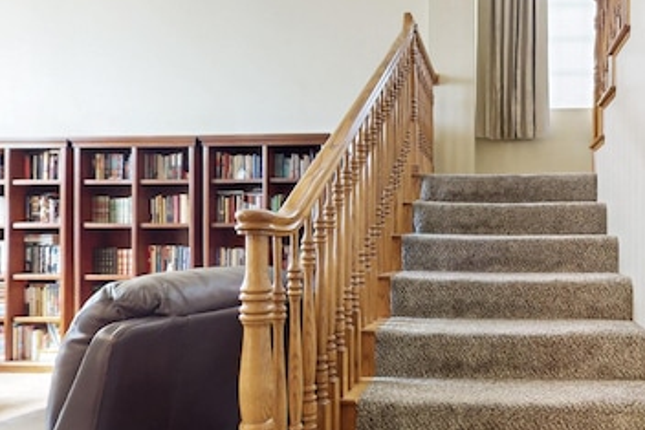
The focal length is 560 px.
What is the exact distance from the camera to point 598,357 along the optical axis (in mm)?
1933

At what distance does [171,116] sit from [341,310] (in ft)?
11.5

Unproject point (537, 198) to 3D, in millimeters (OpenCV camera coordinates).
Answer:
(1244, -94, 3113)

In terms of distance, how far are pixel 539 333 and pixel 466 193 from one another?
1400 millimetres

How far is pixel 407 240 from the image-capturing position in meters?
2.69

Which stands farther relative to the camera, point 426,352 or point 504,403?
point 426,352

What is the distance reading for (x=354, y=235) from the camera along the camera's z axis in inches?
80.0

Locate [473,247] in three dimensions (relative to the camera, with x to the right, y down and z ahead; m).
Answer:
(0.73, 0.16, 2.62)

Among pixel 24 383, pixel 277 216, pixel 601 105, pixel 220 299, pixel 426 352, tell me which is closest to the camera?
pixel 277 216

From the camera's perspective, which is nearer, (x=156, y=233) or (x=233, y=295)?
(x=233, y=295)

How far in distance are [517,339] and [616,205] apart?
1001mm

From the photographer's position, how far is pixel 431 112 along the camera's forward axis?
4.07 meters

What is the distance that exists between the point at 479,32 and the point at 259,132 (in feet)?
6.62

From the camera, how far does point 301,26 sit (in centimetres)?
475

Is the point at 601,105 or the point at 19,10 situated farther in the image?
the point at 19,10

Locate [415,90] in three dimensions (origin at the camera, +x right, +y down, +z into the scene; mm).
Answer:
(553, -724, 3281)

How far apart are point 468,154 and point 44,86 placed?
3.59m

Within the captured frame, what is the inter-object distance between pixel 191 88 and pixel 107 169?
0.94 meters

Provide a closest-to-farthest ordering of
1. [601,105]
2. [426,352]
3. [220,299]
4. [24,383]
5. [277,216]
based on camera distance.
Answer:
[277,216]
[220,299]
[426,352]
[601,105]
[24,383]

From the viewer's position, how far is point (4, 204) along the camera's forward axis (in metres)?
4.80

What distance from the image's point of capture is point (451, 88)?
4.23 m

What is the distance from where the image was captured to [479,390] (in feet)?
6.09

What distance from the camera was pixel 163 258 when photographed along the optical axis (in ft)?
15.2
